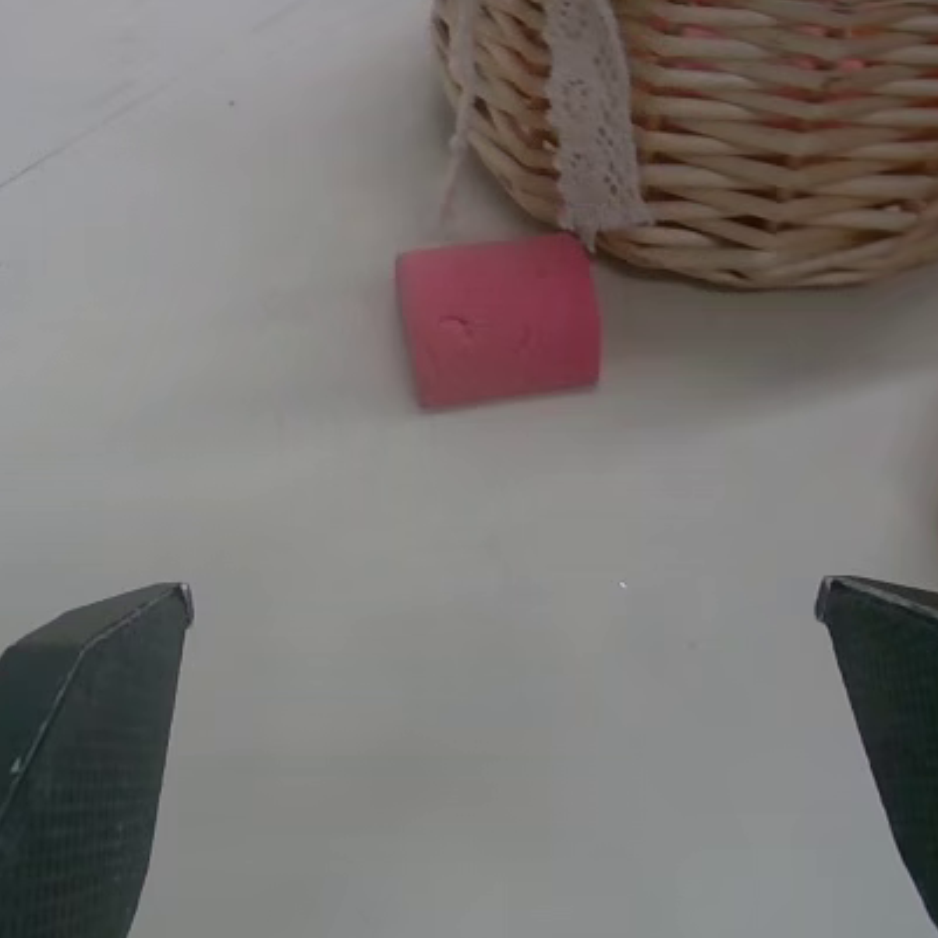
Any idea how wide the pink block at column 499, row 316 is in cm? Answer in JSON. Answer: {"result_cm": 4.8}
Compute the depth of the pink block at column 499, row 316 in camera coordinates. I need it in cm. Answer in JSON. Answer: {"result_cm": 23.4}
